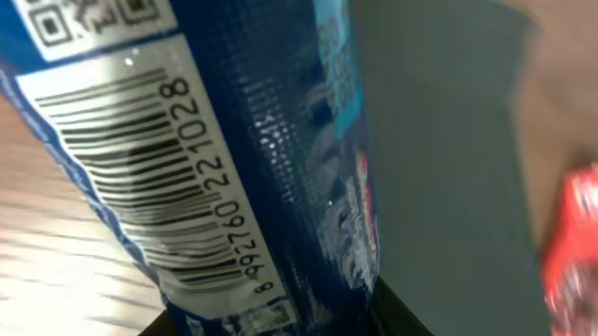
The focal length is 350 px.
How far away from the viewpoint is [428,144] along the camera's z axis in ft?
0.876

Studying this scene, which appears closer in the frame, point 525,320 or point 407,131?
point 407,131

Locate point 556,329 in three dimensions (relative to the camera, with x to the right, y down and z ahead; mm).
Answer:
(229, 143, 317)

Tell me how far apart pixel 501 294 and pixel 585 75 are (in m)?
0.205

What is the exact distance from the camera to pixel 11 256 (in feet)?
0.629

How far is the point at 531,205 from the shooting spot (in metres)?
0.307

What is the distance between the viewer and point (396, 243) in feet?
0.885

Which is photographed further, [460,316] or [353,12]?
[460,316]

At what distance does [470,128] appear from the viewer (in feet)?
0.908

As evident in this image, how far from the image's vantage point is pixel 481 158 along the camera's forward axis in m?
0.284

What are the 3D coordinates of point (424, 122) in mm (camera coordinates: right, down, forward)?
(94, -34, 263)

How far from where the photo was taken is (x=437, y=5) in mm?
254

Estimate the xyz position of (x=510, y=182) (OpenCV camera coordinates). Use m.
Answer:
(0.178, 0.013, 0.297)

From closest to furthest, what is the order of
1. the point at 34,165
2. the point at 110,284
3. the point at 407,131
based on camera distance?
the point at 34,165 < the point at 110,284 < the point at 407,131

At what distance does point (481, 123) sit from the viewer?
279mm

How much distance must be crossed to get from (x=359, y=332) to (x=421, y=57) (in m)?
0.230

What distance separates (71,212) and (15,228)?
3.0cm

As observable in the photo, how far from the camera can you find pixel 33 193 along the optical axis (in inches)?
7.52

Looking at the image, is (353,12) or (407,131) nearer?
(353,12)

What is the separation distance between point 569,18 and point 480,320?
26.6 centimetres

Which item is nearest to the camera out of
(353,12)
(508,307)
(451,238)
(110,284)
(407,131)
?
(110,284)

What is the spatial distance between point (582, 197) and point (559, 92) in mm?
94

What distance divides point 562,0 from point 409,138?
0.589 ft
